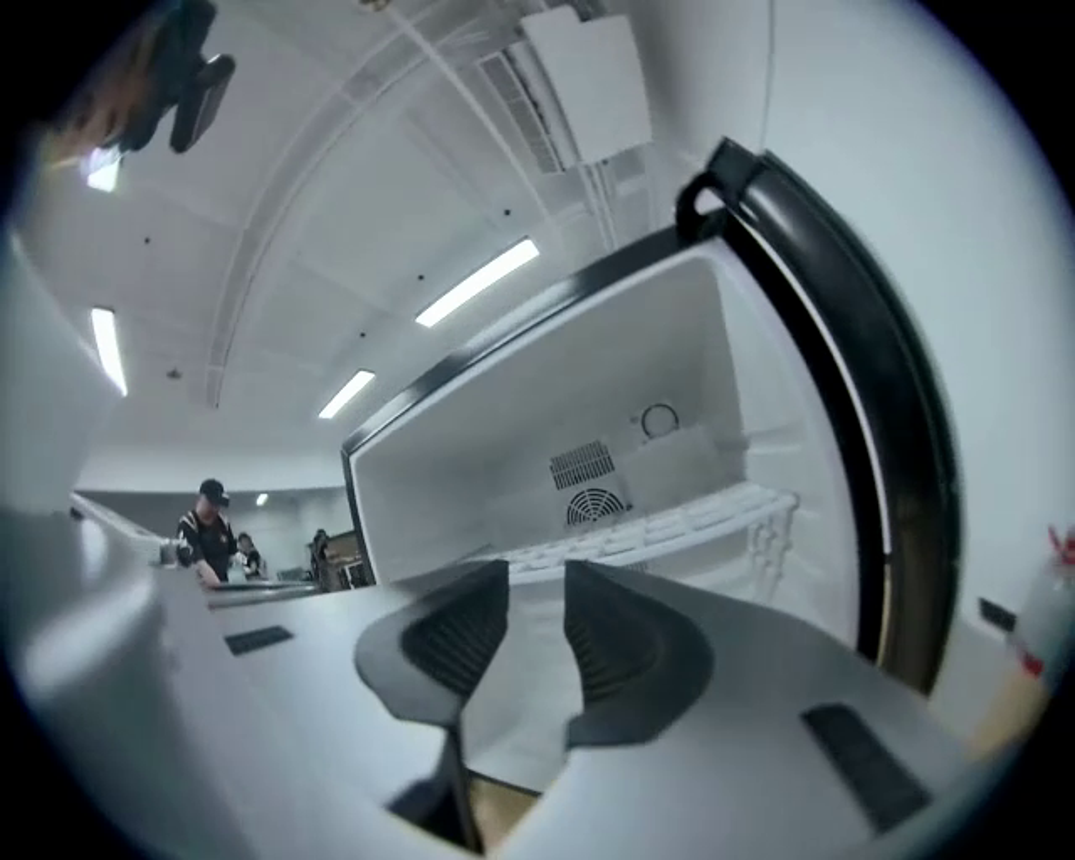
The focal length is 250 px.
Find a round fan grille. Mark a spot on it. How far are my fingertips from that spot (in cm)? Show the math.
Where the fingertips would meet: at (524, 553), depth ~ 10.7 cm
Round fan grille: at (595, 503), depth ~ 32.5 cm
Ahead = object depth - fingertip depth = 32.5 - 10.7 = 21.8 cm
Right of the fingertips ~ 8.0 cm
Down from the fingertips ~ 3.7 cm
Straight-line distance = sqrt(ahead**2 + right**2 + down**2) = sqrt(21.8**2 + 8.0**2 + 3.7**2) = 23.5 cm
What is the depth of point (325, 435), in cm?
367.4
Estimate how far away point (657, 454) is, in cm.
30.4
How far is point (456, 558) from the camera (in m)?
0.313
